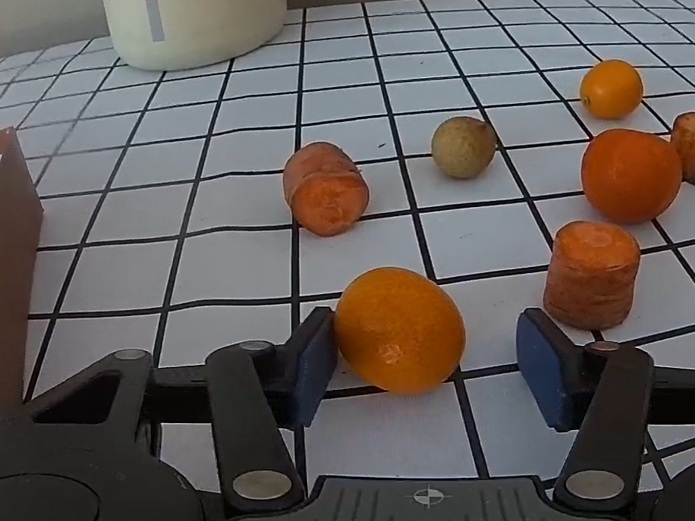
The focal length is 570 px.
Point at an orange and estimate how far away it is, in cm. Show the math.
Pixel: (397, 326)
Edge pixels: (339, 301), (458, 360)
Size in pixels = √((458 - 339)² + (360 - 301)²) = 133 px
Real size ≈ 3.6 cm
Depth = focal length · real size / size in pixels = 570 · 3.6 / 133 = 15.4 cm
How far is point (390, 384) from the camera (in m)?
0.14
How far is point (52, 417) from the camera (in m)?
0.07
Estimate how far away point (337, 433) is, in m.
0.14
